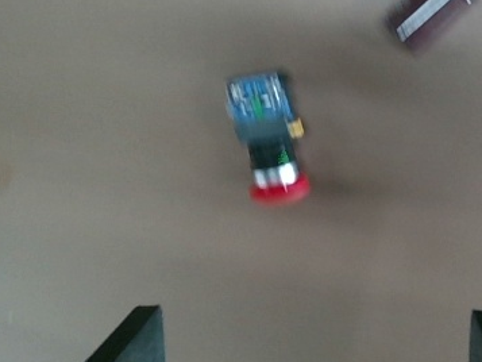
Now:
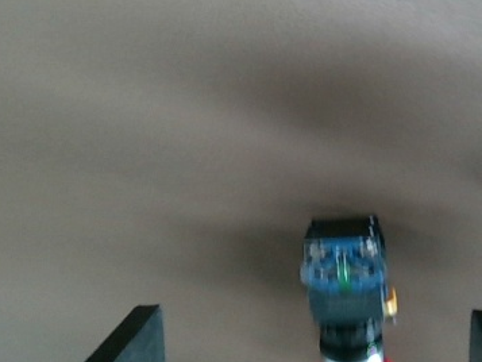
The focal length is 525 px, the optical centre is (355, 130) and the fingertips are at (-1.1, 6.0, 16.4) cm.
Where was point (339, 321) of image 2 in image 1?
[258, 142]
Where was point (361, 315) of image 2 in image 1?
[273, 135]
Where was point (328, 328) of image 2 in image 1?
[253, 150]
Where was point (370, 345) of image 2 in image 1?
[283, 156]
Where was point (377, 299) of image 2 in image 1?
[283, 120]
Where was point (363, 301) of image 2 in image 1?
[274, 124]
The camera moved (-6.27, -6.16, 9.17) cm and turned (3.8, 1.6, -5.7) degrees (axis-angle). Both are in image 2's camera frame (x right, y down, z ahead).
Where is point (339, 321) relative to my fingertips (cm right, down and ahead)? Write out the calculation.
Match in image 1: (258, 142)
Lens distortion: small
With the camera's turn undone = (258, 142) rotated by (-3.8, -1.6, 5.7) degrees = (240, 167)
Shift in y = 167 − 321 = -154 px
Pixels from centre = 167 − 130 = 37 px
Depth = (focal length × move down − pixels from centre × move ahead) / shift = (525 × (-6.16) − 37 × 9.17) / (-154) = (-3234 − 339.29) / (-154) = -3573.29 / (-154) = 23.2 cm
Right of the camera = (x − centre x) × depth / focal length = (339 − 355) × 23.2 / 525 = -0.7 cm
Down from the camera = (y − centre y) × depth / focal length = (321 − 130) × 23.2 / 525 = 8.4 cm
From the fingertips = (right, down, depth) − fingertips = (-0.7, 8.4, 23.2) − (-1.1, 6.0, 16.4) = (0.4, 2.4, 6.8) cm
Between the fingers? no
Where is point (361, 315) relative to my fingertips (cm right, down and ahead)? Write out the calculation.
Match in image 1: (273, 135)
Lens distortion: small
With the camera's turn undone = (273, 135) rotated by (-3.8, -1.6, 5.7) degrees = (256, 161)
Shift in y = 161 − 315 = -154 px
Pixels from centre = 161 − 130 = 31 px
Depth = (focal length × move down − pixels from centre × move ahead) / shift = (525 × (-6.16) − 31 × 9.17) / (-154) = (-3234 − 284.27) / (-154) = -3518.27 / (-154) = 22.8 cm
Right of the camera = (x − centre x) × depth / focal length = (361 − 355) × 22.8 / 525 = 0.3 cm
Down from the camera = (y − centre y) × depth / focal length = (315 − 130) × 22.8 / 525 = 8.0 cm
From the fingertips = (right, down, depth) − fingertips = (0.3, 8.0, 22.8) − (-1.1, 6.0, 16.4) = (1.4, 2.0, 6.4) cm
Between the fingers? no
